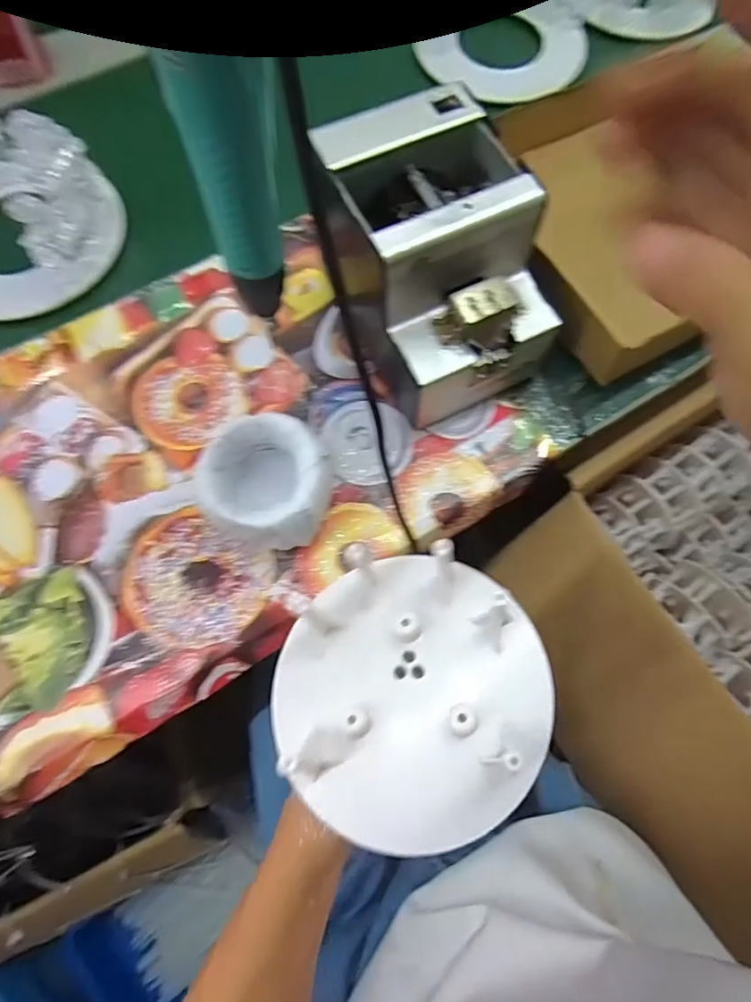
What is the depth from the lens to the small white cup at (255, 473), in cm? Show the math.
Edge pixels: (194, 481), (333, 481)
Physical size across the line of sight ≈ 10.5 cm
Size in pixels = 333 - 194 = 139 px
Focal length ≈ 530 px
Depth = focal length * physical size / size in pixels = 530 * 10.5 / 139 = 40.0 cm
